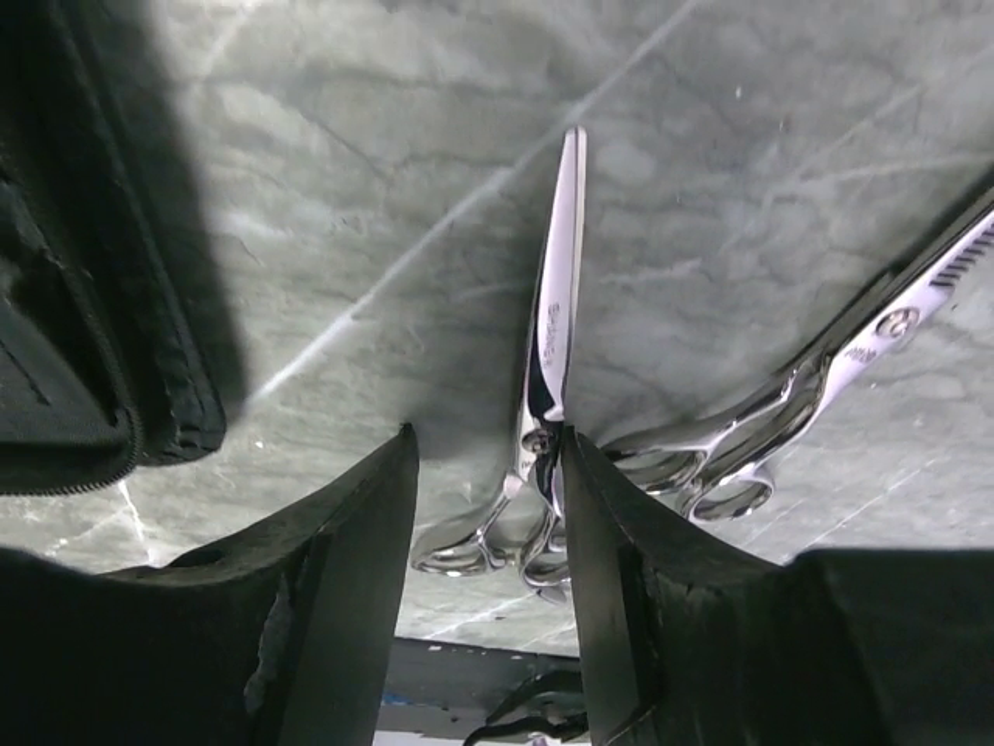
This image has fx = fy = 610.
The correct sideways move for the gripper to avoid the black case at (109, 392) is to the right.
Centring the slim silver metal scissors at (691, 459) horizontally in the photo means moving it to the left.
